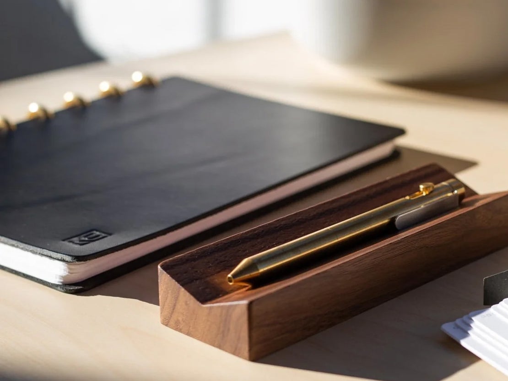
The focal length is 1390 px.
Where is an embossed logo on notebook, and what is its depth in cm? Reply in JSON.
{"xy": [87, 237], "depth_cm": 64.2}
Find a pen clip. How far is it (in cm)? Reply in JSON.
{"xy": [427, 211], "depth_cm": 64.8}
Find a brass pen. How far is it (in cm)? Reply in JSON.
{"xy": [352, 230], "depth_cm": 62.3}
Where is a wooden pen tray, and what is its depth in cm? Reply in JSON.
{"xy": [333, 275], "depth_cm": 59.1}
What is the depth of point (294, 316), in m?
0.585
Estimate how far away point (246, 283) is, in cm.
59.1
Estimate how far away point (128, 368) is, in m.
0.576
